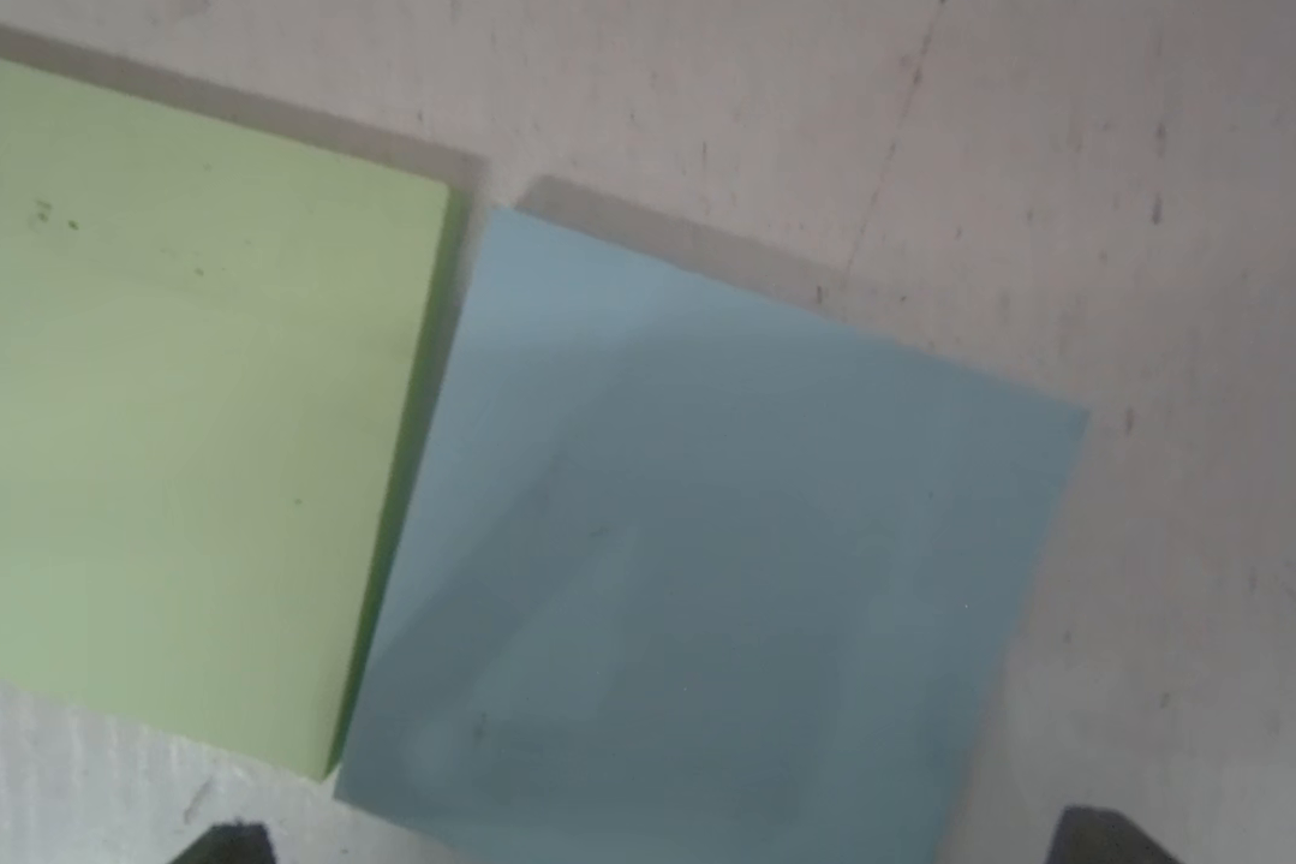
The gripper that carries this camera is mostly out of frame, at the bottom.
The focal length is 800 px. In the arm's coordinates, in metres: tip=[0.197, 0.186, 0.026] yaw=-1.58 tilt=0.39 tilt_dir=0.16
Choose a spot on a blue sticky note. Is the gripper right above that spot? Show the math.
Blue sticky note: at (729, 512)
Where the gripper would land: (635, 805)
Error right in the picture ≈ 0.011 m
Error up in the picture ≈ 0.035 m
Picture right, in the arm's axes = (cos(yaw), sin(yaw)) = (cos(-1.58), sin(-1.58)) = (-0.009, -1.000)
Picture up, in the arm's axes = (-sin(yaw), cos(yaw)) = (1.000, -0.009)
Move = error right · picture right + error up · picture up = 0.011 · (-0.009, -1.000) + 0.035 · (1.000, -0.009) = (0.035, -0.011) m
Goal = tip + move = (0.197, 0.186) + (0.035, -0.011) = (0.232, 0.175) m
Distance to move = √(0.035² + (-0.011)²) = 0.037 m
Lined up (within 0.02 m)? 0.037 ≥ 0.02, so no
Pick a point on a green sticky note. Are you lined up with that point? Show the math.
Green sticky note: at (120, 447)
Where the gripper would land: (635, 805)
Error right in the picture ≈ -0.067 m
Error up in the picture ≈ 0.041 m
Picture right, in the arm's axes = (cos(yaw), sin(yaw)) = (cos(-1.58), sin(-1.58)) = (-0.009, -1.000)
Picture up, in the arm's axes = (-sin(yaw), cos(yaw)) = (1.000, -0.009)
Move = error right · picture right + error up · picture up = -0.067 · (-0.009, -1.000) + 0.041 · (1.000, -0.009) = (0.042, 0.067) m
Goal = tip + move = (0.197, 0.186) + (0.042, 0.067) = (0.239, 0.253) m
Distance to move = √(0.042² + 0.067²) = 0.079 m
Lined up (within 0.02 m)? 0.079 ≥ 0.02, so no
